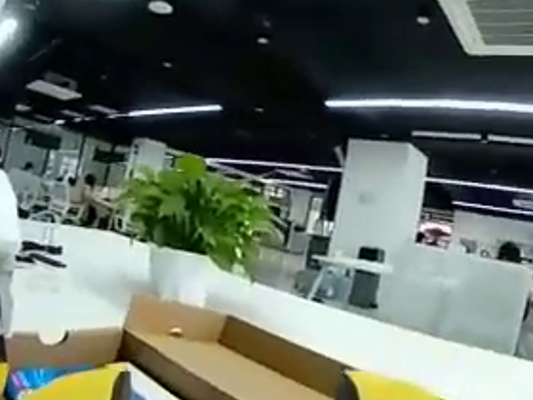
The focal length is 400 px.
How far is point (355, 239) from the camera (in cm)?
504.9
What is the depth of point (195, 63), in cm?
427.8
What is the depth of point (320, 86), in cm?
412.5
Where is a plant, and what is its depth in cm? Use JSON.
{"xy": [191, 208], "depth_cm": 81.5}
